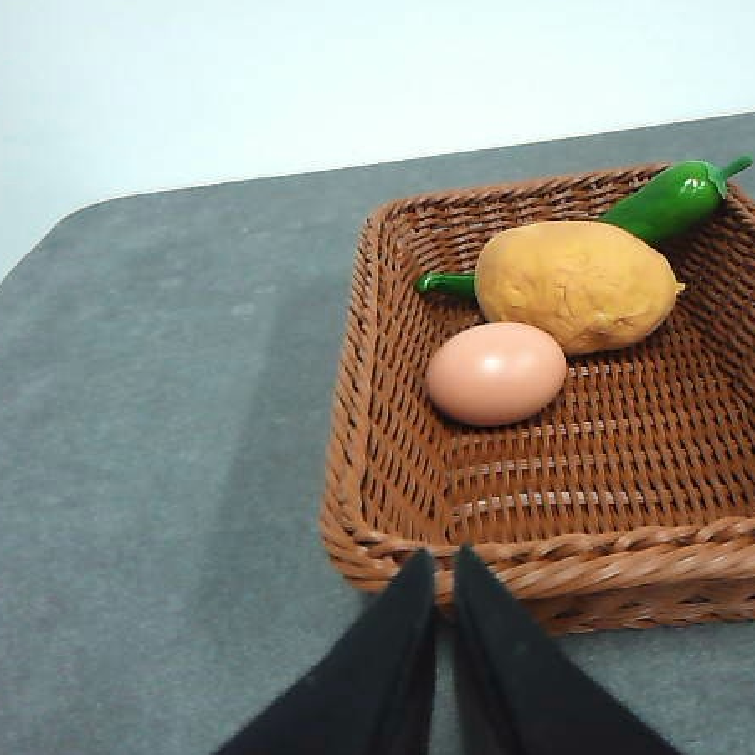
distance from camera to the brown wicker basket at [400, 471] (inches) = 10.7
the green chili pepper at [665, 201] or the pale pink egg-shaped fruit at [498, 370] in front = pale pink egg-shaped fruit
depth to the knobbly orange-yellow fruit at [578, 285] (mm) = 332
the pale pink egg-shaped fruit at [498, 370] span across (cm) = 5.9
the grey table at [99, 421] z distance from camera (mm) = 384
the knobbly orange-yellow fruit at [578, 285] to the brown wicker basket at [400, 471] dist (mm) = 122
